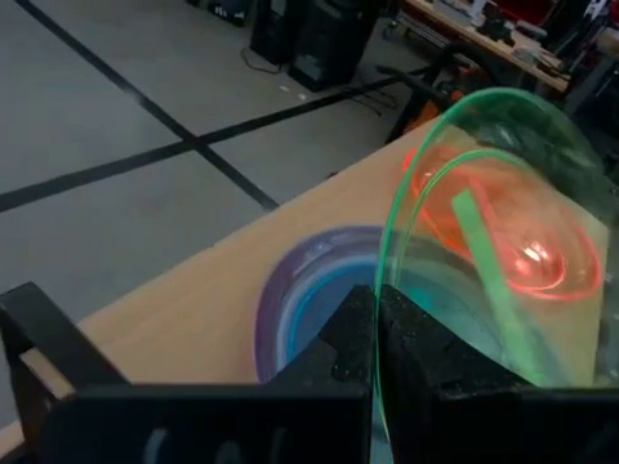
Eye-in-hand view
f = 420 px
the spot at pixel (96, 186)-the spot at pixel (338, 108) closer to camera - the spot at pixel (96, 186)
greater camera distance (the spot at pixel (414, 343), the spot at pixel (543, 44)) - the spot at pixel (543, 44)
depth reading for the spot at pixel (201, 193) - 1.63 m
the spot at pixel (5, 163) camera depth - 1.45 m
